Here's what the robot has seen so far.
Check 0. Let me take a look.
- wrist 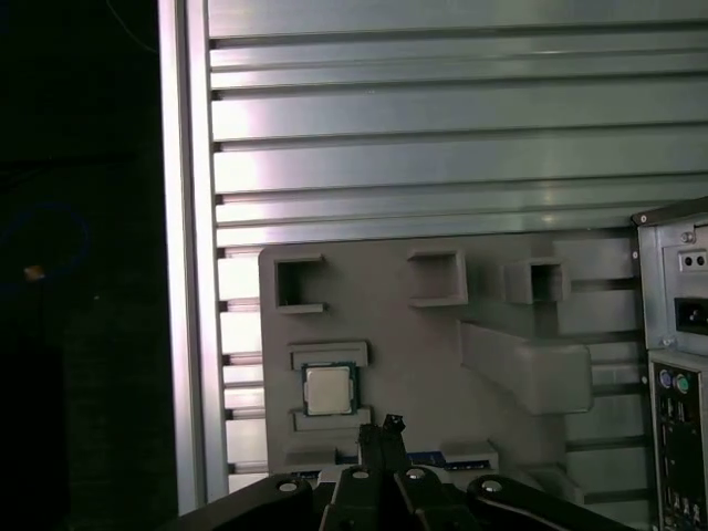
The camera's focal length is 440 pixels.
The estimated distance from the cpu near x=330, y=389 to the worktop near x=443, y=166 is 0.185 metres.
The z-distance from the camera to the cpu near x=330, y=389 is 0.305 metres.
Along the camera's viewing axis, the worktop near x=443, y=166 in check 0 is 0.332 metres out.
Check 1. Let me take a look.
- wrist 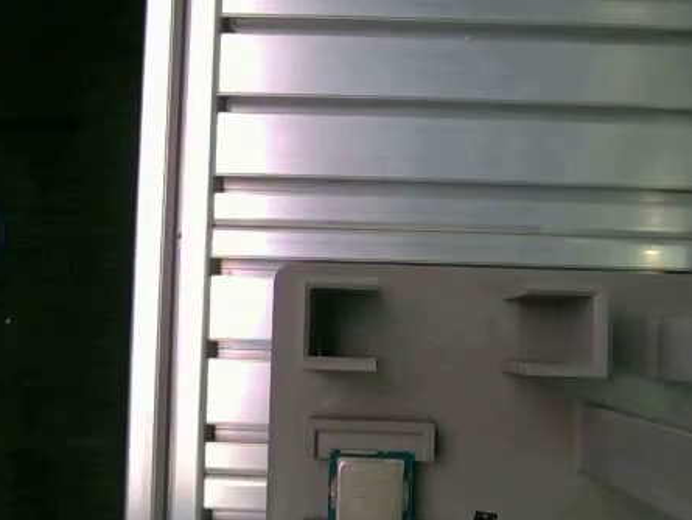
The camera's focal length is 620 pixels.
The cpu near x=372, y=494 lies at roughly 0.266 metres from the camera.
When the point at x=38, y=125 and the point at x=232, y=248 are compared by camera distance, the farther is the point at x=38, y=125.
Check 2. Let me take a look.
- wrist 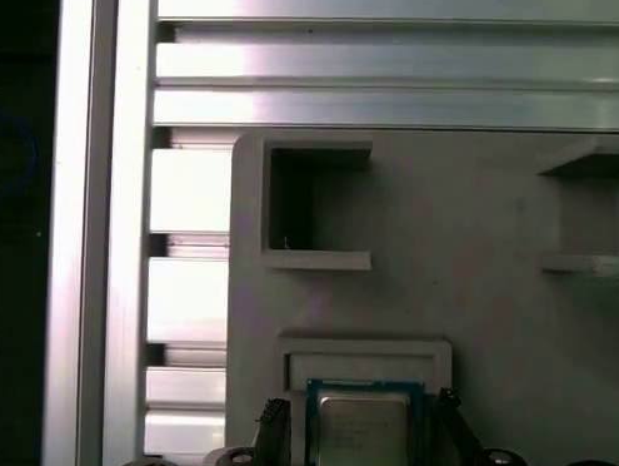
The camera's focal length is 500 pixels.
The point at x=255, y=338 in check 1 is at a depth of 0.296 metres.
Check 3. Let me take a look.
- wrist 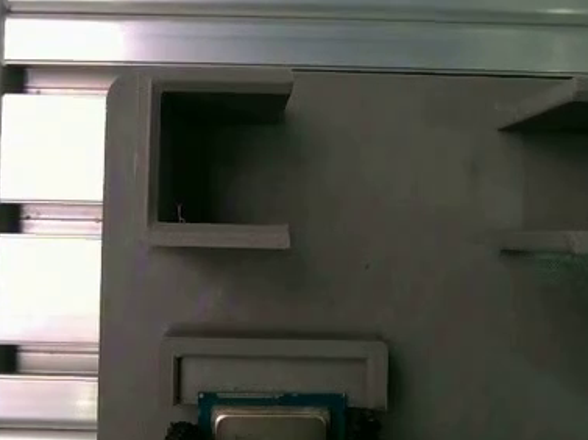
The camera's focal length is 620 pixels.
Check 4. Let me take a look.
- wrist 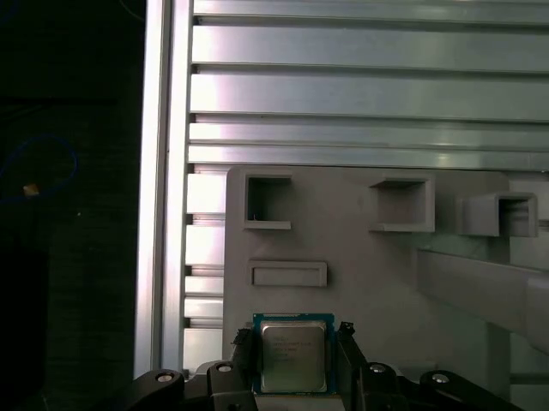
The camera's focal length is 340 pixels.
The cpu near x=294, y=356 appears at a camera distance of 0.141 metres.
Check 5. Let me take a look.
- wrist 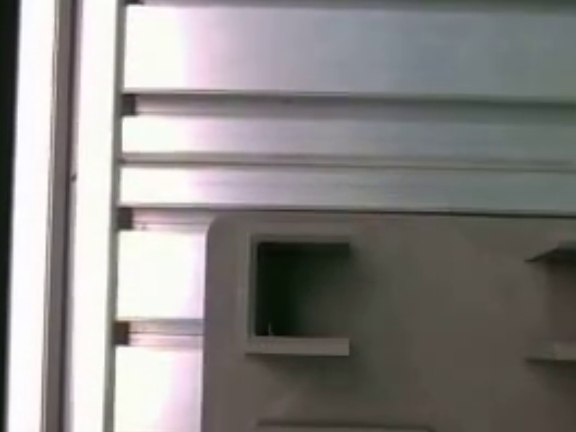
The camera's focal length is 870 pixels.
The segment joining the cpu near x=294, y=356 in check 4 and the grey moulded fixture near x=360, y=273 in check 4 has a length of 0.130 metres.
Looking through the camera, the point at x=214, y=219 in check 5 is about 0.304 metres away.
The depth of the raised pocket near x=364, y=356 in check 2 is 0.163 metres.
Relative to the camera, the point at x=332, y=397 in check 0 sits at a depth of 0.305 metres.
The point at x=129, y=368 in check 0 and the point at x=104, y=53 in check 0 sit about 0.862 metres from each other.
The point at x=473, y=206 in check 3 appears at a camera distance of 0.176 metres.
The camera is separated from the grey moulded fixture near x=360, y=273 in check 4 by 0.257 metres.
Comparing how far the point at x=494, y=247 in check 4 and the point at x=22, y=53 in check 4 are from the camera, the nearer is the point at x=494, y=247 in check 4.
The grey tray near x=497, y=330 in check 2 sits 0.170 metres from the camera.
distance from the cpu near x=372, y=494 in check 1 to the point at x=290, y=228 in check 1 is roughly 0.130 metres
